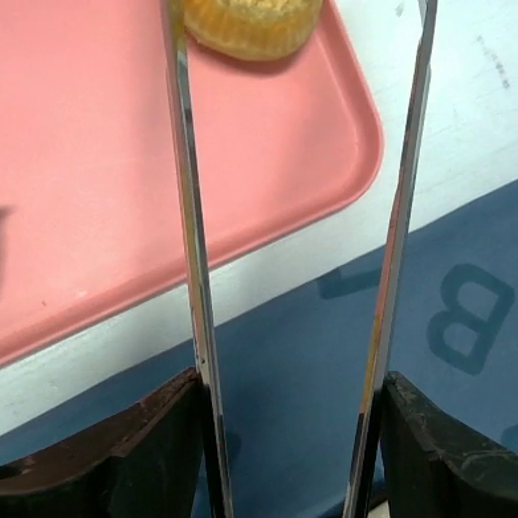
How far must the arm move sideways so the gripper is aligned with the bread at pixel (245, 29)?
0.022 m left or so.
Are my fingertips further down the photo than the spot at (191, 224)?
Yes.
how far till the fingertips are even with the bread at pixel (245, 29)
0.146 m in the pointing direction.
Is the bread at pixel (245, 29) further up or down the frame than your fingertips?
The bread at pixel (245, 29) is further up in the frame.
